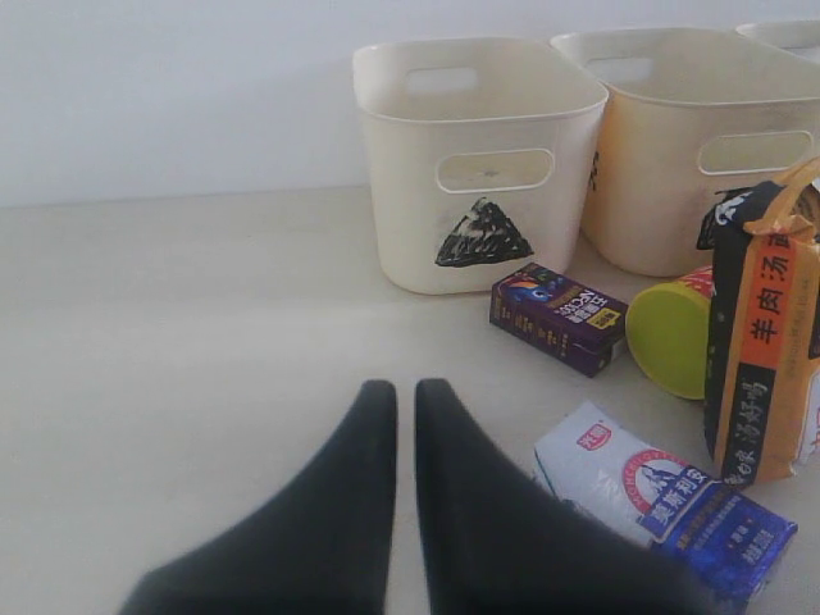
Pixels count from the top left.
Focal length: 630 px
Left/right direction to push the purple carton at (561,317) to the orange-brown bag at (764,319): right.
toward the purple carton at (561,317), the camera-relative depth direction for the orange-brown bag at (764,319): farther
